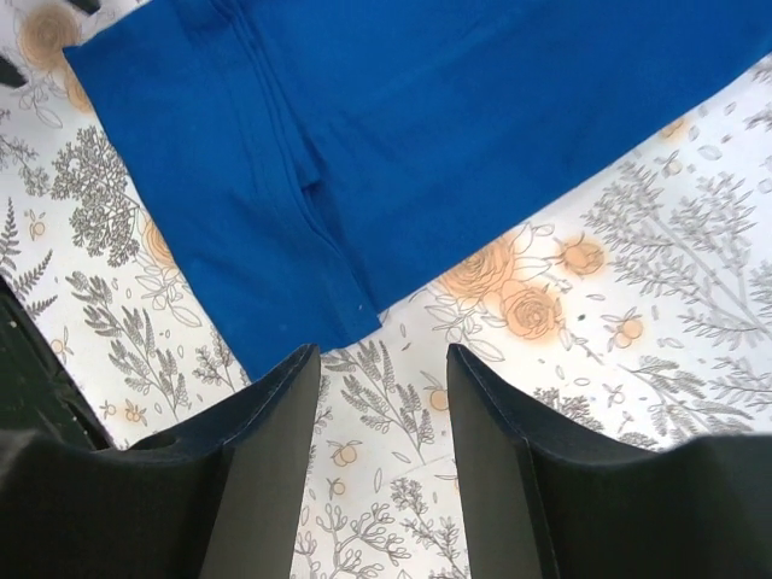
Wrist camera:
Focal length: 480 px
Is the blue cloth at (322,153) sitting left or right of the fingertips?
I'm going with left.
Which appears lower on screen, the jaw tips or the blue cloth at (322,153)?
The jaw tips are lower in the camera image.
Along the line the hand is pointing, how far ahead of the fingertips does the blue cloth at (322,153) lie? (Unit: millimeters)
Approximately 142mm.
